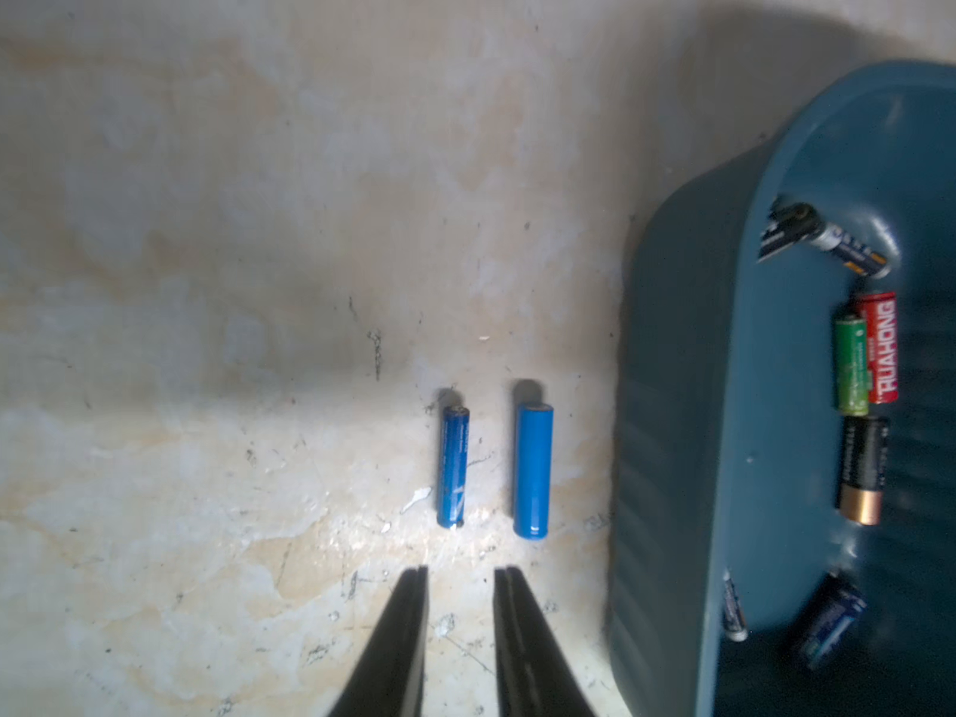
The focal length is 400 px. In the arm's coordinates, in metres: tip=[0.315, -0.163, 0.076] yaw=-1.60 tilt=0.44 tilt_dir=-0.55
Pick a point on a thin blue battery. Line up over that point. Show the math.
Thin blue battery: at (454, 464)
Where the gripper would land: (441, 492)
Offset right in the image ≈ 0.004 m
Offset up in the image ≈ 0.010 m
Image right, in the arm's axes = (cos(yaw), sin(yaw)) = (cos(-1.60), sin(-1.60)) = (-0.029, -1.000)
Image up, in the arm's axes = (-sin(yaw), cos(yaw)) = (1.000, -0.029)
Move = offset right × image right + offset up × image up = 0.004 × (-0.029, -1.000) + 0.010 × (1.000, -0.029) = (0.010, -0.004) m
New position = tip + move = (0.315, -0.163) + (0.010, -0.004) = (0.325, -0.167) m
Length of the move = √(0.010² + (-0.004)²) = 0.011 m
Lined up before moving (within 0.02 m)? 0.011 < 0.02, so yes
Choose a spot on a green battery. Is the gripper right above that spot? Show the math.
Green battery: at (851, 365)
Where the gripper would land: (441, 492)
Offset right in the image ≈ 0.184 m
Offset up in the image ≈ 0.039 m
Image right, in the arm's axes = (cos(yaw), sin(yaw)) = (cos(-1.60), sin(-1.60)) = (-0.029, -1.000)
Image up, in the arm's axes = (-sin(yaw), cos(yaw)) = (1.000, -0.029)
Move = offset right × image right + offset up × image up = 0.184 × (-0.029, -1.000) + 0.039 × (1.000, -0.029) = (0.034, -0.185) m
New position = tip + move = (0.315, -0.163) + (0.034, -0.185) = (0.349, -0.348) m
Length of the move = √(0.034² + (-0.185)²) = 0.188 m
Lined up (within 0.02 m)? 0.188 ≥ 0.02, so no
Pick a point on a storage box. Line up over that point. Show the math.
Storage box: at (687, 371)
Where the gripper would land: (441, 492)
Offset right in the image ≈ 0.067 m
Offset up in the image ≈ 0.044 m
Image right, in the arm's axes = (cos(yaw), sin(yaw)) = (cos(-1.60), sin(-1.60)) = (-0.029, -1.000)
Image up, in the arm's axes = (-sin(yaw), cos(yaw)) = (1.000, -0.029)
Move = offset right × image right + offset up × image up = 0.067 × (-0.029, -1.000) + 0.044 × (1.000, -0.029) = (0.042, -0.068) m
New position = tip + move = (0.315, -0.163) + (0.042, -0.068) = (0.357, -0.231) m
Length of the move = √(0.042² + (-0.068)²) = 0.080 m
Lined up before moving (within 0.02 m)? 0.080 ≥ 0.02, so no
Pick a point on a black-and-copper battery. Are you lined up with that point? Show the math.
Black-and-copper battery: at (863, 467)
Where the gripper would land: (441, 492)
Offset right in the image ≈ 0.196 m
Offset up in the image ≈ -0.005 m (measured parallel to the ground, though from here the point appears above the landing spot)
Image right, in the arm's axes = (cos(yaw), sin(yaw)) = (cos(-1.60), sin(-1.60)) = (-0.029, -1.000)
Image up, in the arm's axes = (-sin(yaw), cos(yaw)) = (1.000, -0.029)
Move = offset right × image right + offset up × image up = 0.196 × (-0.029, -1.000) + (-0.005) × (1.000, -0.029) = (-0.011, -0.196) m
New position = tip + move = (0.315, -0.163) + (-0.011, -0.196) = (0.304, -0.359) m
Length of the move = √((-0.011)² + (-0.196)²) = 0.196 m
Lined up (within 0.02 m)? 0.196 ≥ 0.02, so no
